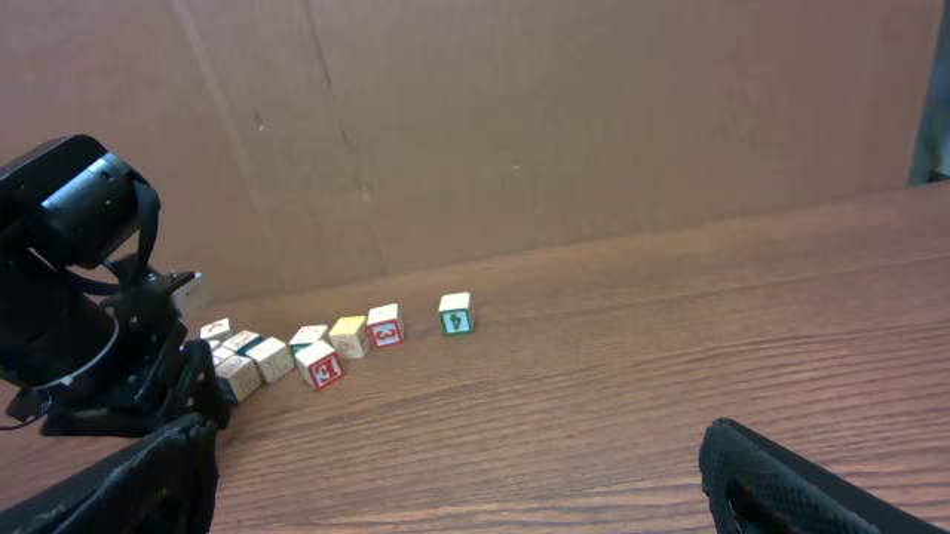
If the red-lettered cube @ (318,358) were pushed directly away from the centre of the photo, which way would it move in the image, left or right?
left
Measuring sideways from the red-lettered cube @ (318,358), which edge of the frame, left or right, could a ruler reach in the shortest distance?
left
